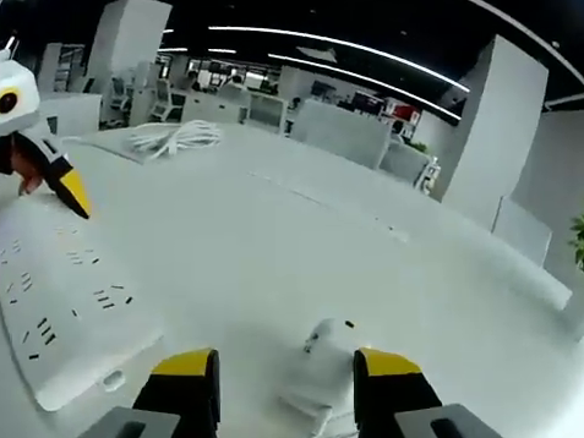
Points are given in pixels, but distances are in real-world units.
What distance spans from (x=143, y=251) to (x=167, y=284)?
0.148 ft

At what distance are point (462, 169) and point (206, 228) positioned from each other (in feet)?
7.175

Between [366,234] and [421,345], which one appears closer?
[421,345]

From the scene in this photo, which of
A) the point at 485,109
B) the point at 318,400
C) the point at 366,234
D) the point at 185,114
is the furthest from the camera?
the point at 185,114

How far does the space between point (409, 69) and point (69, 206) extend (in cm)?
485.0

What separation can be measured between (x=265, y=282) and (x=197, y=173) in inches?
9.79

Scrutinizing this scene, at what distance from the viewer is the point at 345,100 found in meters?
4.323

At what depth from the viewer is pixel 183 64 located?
4.052 meters

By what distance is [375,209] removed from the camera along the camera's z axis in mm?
476

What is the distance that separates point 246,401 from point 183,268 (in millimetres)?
115

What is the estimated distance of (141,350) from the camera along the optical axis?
0.112 m

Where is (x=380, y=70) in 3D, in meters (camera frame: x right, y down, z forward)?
(1.625, -2.811, 4.084)

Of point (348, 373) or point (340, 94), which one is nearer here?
point (348, 373)

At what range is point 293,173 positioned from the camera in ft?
1.722

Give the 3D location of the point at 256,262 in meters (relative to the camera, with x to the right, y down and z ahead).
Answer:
(-0.031, 0.038, 0.223)

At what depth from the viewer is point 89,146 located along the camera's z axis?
388 millimetres

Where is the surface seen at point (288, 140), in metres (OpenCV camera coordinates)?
(-0.013, -0.291, 0.926)

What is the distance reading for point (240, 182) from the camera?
0.391 m

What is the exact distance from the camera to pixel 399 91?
4305mm

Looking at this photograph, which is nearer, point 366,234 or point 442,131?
point 366,234

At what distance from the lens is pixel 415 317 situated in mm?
215

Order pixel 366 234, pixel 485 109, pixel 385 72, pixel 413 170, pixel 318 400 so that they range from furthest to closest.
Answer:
pixel 385 72
pixel 413 170
pixel 485 109
pixel 366 234
pixel 318 400

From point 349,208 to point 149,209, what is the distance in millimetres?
307
